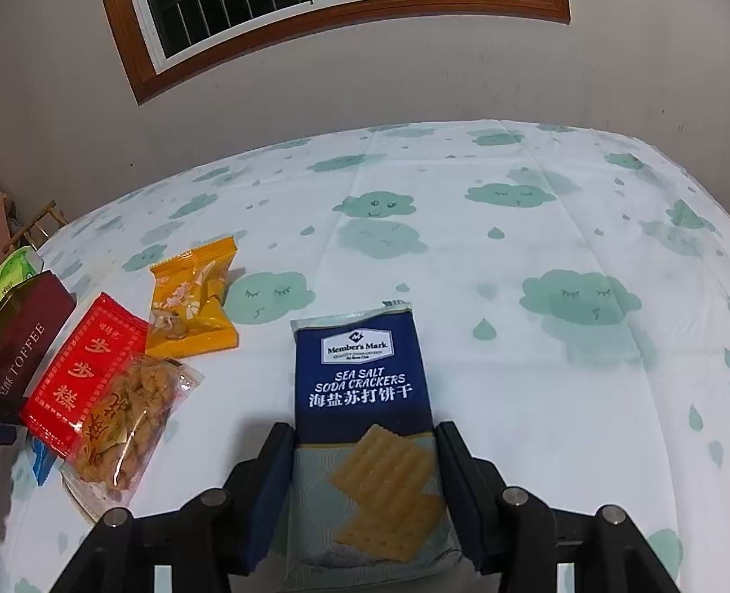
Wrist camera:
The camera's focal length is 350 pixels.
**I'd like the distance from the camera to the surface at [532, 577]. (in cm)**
The surface at [532, 577] sits 4.2 centimetres from the camera.

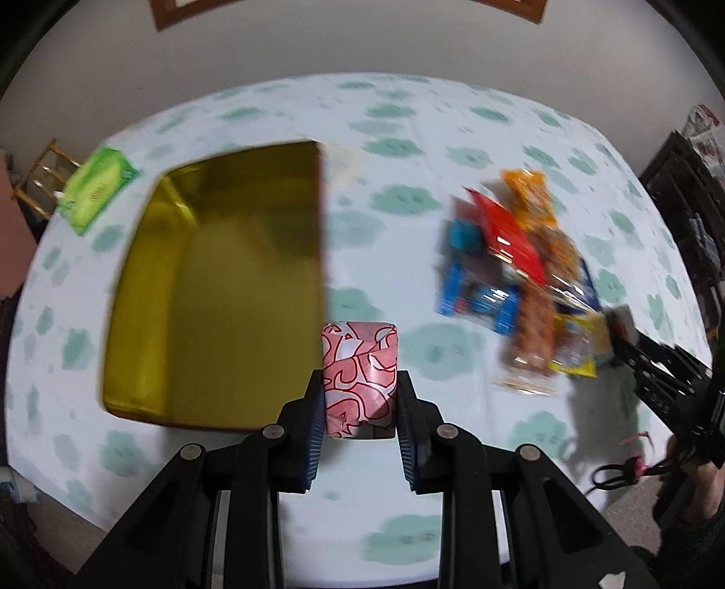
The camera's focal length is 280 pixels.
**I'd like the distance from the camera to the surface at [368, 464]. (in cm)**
The surface at [368, 464] sits 16.8 centimetres from the camera.

